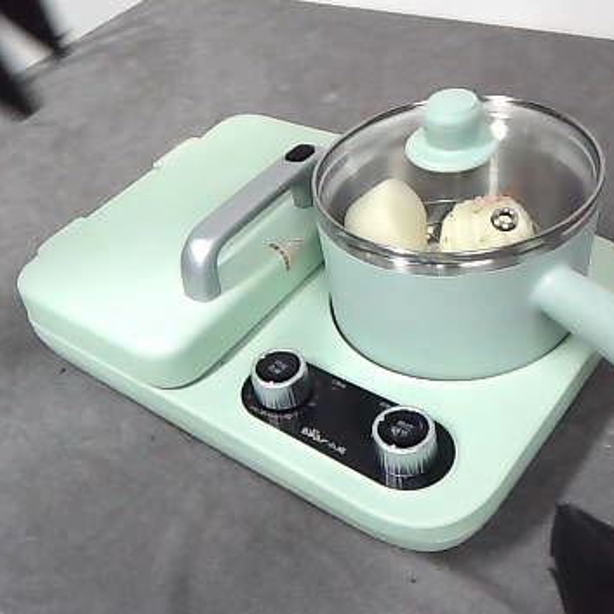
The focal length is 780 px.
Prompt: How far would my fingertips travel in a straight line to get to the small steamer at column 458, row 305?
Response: 12.0 in

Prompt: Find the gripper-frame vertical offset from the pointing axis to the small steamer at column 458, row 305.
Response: down: 2.2 in

